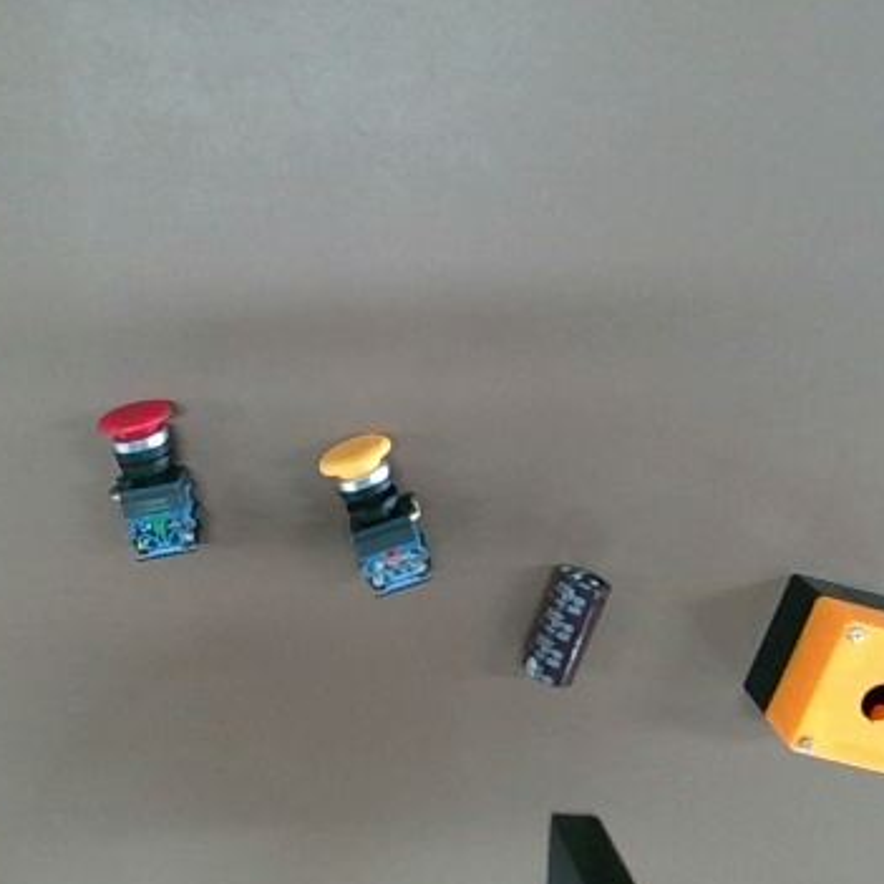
In which lateral direction, left or right, does the red-capped button at column 144, row 479 sit relative to the gripper? left
Quick one: lateral offset from the jaws to the small black cylinder at column 562, row 628? [centimetres] No need to be exact. right 14 cm
How far ahead along the tool axis is the red-capped button at column 144, row 479 from the TCP? [centimetres] No need to be exact. about 34 cm
